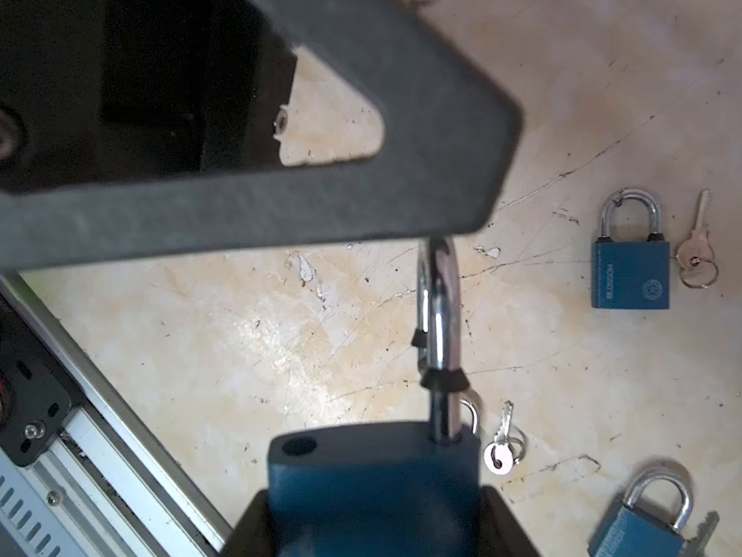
If the blue padlock at 631,275 were slid straight up to the top edge of the photo, would it still be in the left half?
no
Sorting items by how far they are from the camera, closest first, does the single key at 696,238 come after the held padlock at 371,535?
yes
If the held padlock at 371,535 and the blue padlock at 631,275 traded places, would the held padlock at 371,535 end up to the left or right of the blue padlock at 631,275?
right
If every pixel's x is replaced by image width minus x, does the loose key at 499,450 then sit to the right or left of the single key at 696,238?
right
If the only one of the blue padlock at 631,275 and the held padlock at 371,535 left unmoved is the one nearest the lens, is the blue padlock at 631,275 left unmoved?
no
On the horizontal interval spanning the centers of the single key at 696,238 and the held padlock at 371,535, which end, right or left, is the single key at 696,238 at?
right
